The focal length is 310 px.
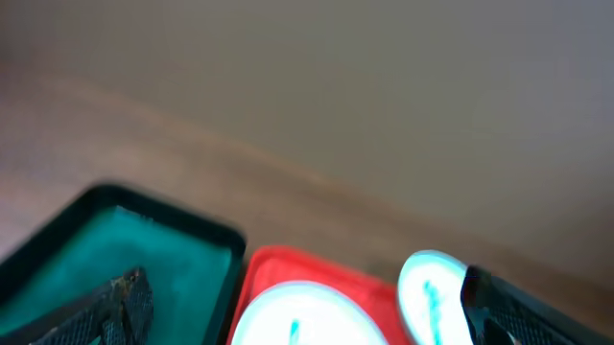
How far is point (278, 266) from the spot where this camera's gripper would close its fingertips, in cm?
32.8

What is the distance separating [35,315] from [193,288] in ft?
0.425

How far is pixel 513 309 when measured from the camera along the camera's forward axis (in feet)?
0.237

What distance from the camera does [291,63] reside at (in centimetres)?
54.1

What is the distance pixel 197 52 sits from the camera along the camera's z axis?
1.759 ft

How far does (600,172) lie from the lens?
63.1 cm

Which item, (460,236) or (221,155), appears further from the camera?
(460,236)

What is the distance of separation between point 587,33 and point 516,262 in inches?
19.07

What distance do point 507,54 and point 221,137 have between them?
1.726 feet

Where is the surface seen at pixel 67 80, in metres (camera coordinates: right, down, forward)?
(-0.422, -0.162, 0.541)

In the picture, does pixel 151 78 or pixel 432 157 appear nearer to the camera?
pixel 151 78

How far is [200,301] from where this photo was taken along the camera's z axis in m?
0.329

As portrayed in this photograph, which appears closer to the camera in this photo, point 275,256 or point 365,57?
point 275,256

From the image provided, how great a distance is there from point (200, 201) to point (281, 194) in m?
0.144

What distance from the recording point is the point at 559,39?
50.3 cm

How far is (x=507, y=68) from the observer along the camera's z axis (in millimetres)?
530

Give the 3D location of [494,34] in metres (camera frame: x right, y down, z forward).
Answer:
(0.305, -0.226, 0.504)

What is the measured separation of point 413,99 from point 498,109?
0.527 feet

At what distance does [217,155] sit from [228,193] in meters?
0.096

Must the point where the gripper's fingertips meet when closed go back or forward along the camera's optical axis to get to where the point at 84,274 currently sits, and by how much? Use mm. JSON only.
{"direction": "forward", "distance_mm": 205}

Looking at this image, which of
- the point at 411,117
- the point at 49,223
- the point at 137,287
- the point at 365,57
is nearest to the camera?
the point at 137,287

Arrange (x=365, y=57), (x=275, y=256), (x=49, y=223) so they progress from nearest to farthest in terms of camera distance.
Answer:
(x=49, y=223)
(x=275, y=256)
(x=365, y=57)

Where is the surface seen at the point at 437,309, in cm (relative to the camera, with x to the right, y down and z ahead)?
(18.8, 19.7, 44.8)

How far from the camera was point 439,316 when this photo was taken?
0.440 m

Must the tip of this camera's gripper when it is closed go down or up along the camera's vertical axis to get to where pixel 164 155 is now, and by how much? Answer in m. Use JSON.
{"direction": "up", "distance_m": 0.062}

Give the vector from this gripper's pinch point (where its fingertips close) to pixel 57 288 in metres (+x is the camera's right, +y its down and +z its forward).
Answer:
(-0.228, 0.072, 0.186)

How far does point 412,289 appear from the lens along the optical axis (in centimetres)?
45.2
